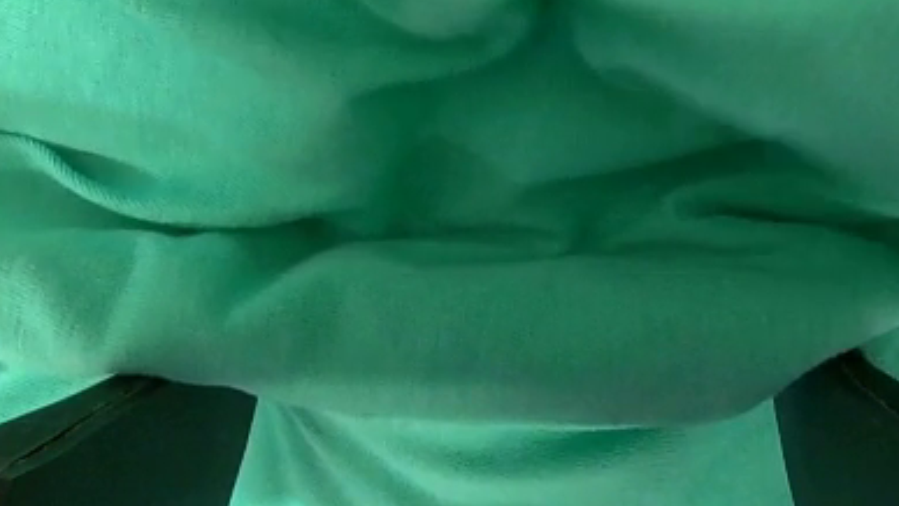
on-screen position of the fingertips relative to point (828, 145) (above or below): below
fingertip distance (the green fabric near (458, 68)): 5.2 centimeters
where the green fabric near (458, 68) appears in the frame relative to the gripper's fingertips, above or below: above
